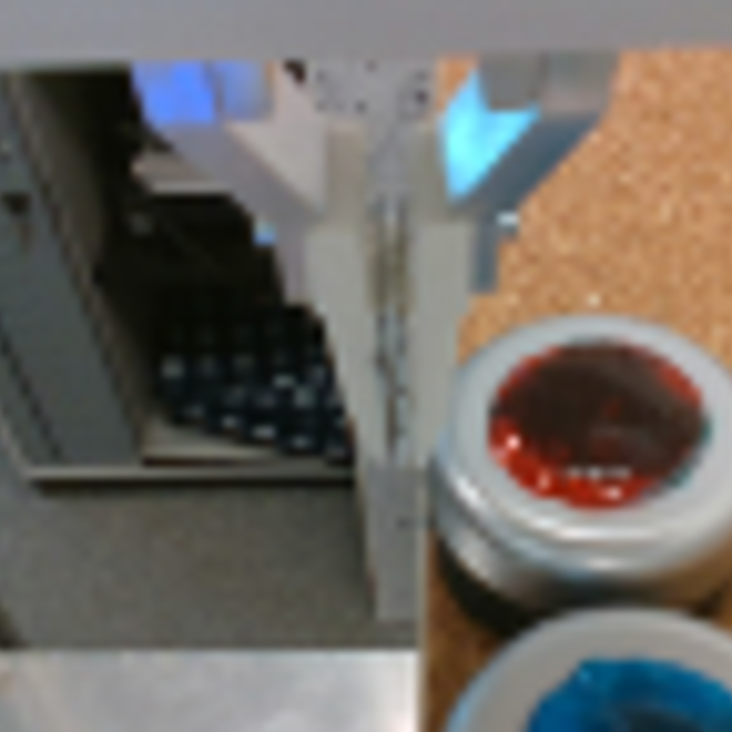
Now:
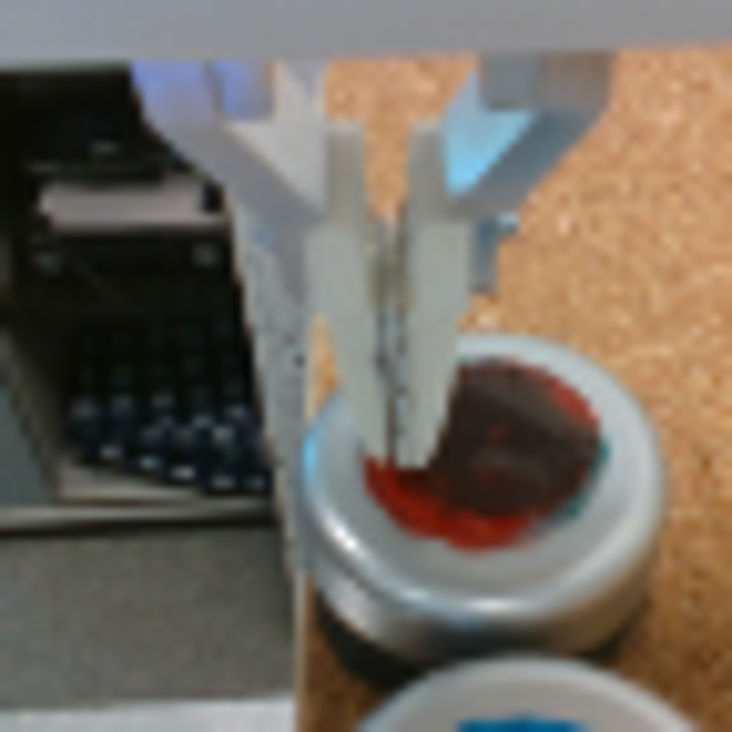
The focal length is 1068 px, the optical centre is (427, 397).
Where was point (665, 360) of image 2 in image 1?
out of view
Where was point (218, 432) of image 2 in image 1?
[299, 393]
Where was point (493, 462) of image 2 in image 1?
[606, 434]
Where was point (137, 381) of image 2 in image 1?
[222, 342]
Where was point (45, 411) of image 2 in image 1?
[135, 369]
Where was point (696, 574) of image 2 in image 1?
out of view
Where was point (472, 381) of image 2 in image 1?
[585, 359]
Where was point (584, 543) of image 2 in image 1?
[689, 510]
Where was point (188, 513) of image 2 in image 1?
[268, 472]
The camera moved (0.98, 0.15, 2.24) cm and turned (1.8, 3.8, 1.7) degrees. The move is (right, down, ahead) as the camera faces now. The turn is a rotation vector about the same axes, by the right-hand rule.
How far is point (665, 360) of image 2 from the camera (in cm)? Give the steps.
Match in image 1: out of view, so can't triangulate
Depth by eye: about 26.3 cm
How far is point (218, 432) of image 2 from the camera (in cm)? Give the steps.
Match in image 1: (299, 393)
Lens distortion: small
Without the rotation = (299, 393) rotated by (-1.8, -3.8, -1.7) degrees = (227, 432)
Parallax in x = 227 - 218 = 9 px, too small to triangulate
Depth by eye: about 174.3 cm
